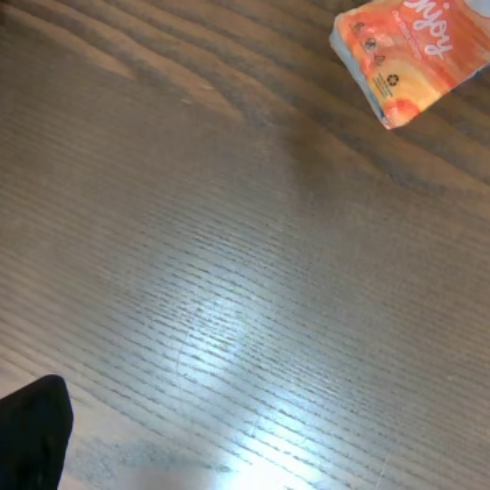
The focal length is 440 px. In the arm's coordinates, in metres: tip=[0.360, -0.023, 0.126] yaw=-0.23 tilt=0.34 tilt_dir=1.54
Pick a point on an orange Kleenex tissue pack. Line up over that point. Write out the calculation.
Orange Kleenex tissue pack: at (413, 45)
Going straight down, the gripper lands at: (296, 278)
Gap right in the picture ≈ 0.048 m
Gap up in the picture ≈ 0.104 m
Picture right, in the arm's axes = (cos(yaw), sin(yaw)) = (cos(-0.23), sin(-0.23)) = (0.974, -0.228)
Picture up, in the arm's axes = (-sin(yaw), cos(yaw)) = (0.228, 0.974)
Move = gap right × picture right + gap up × picture up = 0.048 × (0.974, -0.228) + 0.104 × (0.228, 0.974) = (0.070, 0.090) m
Goal = tip + move = (0.360, -0.023) + (0.070, 0.090) = (0.430, 0.067) m
Length of the move = √(0.070² + 0.090²) = 0.114 m
Lined up to begin with (within 0.02 m)? 0.114 ≥ 0.02, so no
